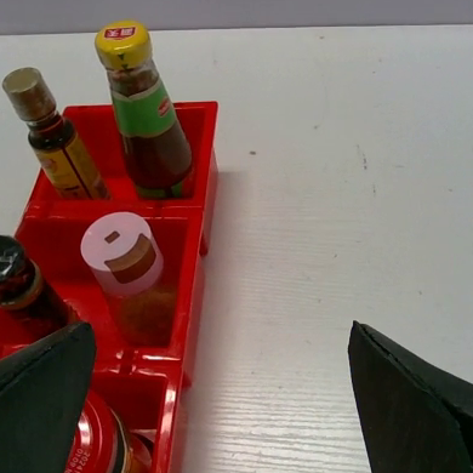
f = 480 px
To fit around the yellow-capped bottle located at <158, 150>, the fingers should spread 1.5 in.
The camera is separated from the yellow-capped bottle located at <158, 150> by 13.2 in.
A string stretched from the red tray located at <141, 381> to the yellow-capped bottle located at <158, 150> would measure 6.3 in.
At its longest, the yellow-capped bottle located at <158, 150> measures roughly 4.8 in.
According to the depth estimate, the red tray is 11.5 in from the camera.
